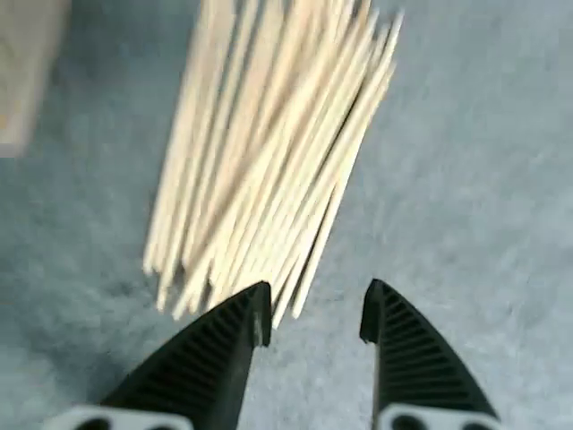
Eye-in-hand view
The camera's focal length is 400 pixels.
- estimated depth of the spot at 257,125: 23.7 centimeters
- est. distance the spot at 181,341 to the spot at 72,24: 20.2 centimeters
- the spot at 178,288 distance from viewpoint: 25.0 centimeters
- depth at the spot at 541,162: 26.1 centimeters
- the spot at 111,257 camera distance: 24.3 centimeters
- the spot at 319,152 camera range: 24.4 centimeters
